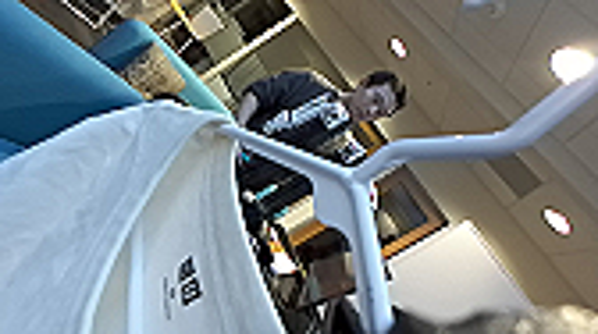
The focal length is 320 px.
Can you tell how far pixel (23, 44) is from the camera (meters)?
0.750 meters or so.
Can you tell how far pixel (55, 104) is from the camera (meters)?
0.873 meters or so.
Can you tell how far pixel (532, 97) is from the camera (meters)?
2.621 meters or so.
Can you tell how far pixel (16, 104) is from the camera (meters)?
0.820 meters or so.
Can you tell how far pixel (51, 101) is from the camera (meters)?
0.862 meters or so.
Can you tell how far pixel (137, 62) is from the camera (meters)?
1.648 meters or so.
